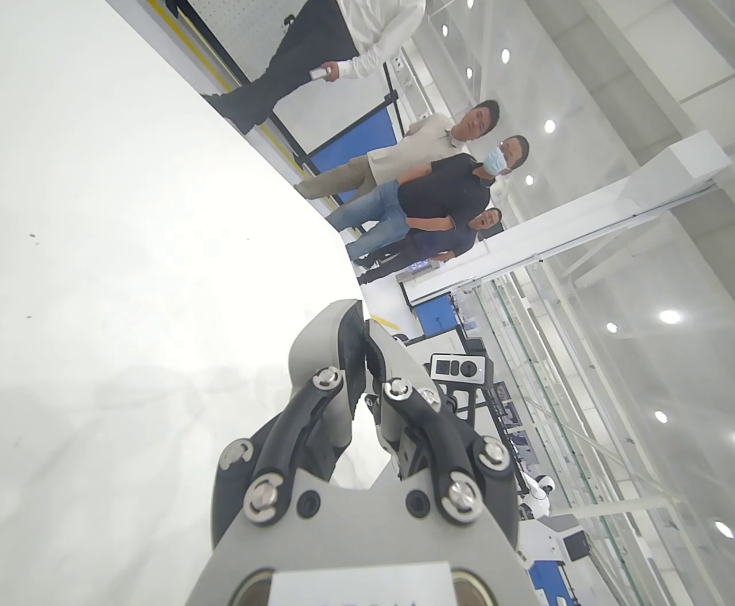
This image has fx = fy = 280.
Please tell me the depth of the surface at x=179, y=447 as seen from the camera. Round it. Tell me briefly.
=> Its depth is about 0.17 m.
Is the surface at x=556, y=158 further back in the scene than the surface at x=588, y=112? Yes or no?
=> yes
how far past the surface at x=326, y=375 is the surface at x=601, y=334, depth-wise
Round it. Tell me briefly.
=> 3.75 m.
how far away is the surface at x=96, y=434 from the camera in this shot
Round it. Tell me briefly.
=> Estimated at 0.14 m.
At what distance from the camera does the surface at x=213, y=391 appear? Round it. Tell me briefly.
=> Somewhere near 0.21 m.
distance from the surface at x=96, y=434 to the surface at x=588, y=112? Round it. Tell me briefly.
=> Estimated: 4.39 m.
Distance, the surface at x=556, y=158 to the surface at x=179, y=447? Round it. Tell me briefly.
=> About 4.80 m.
